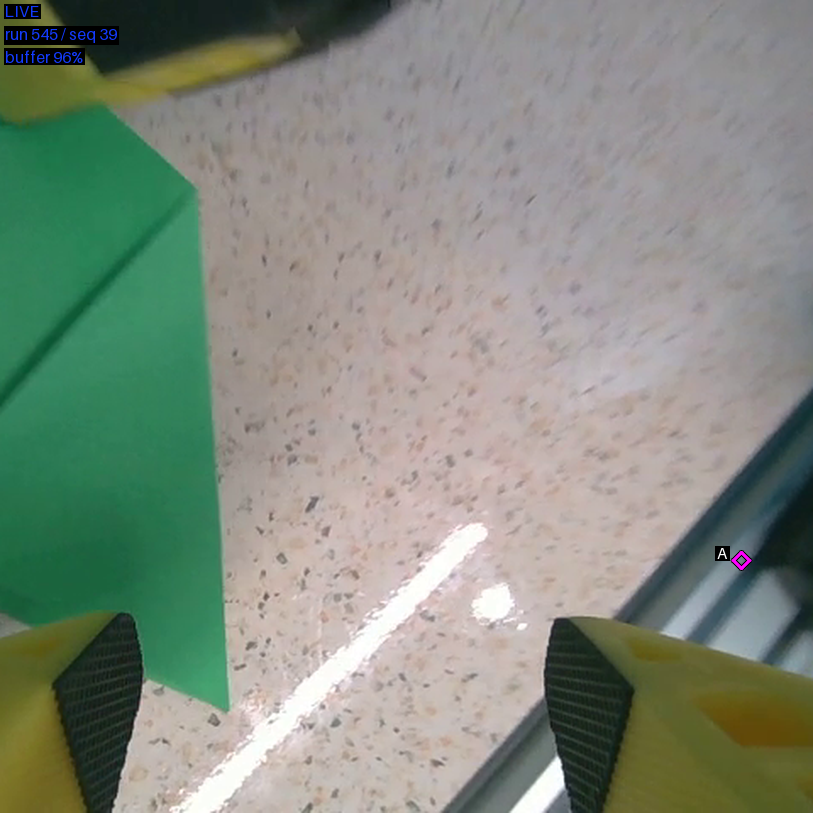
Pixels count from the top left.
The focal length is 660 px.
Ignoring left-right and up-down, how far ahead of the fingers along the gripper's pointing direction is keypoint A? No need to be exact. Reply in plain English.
Something like 13 cm.
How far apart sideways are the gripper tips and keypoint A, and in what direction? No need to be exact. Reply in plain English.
I'd say 15 cm right.
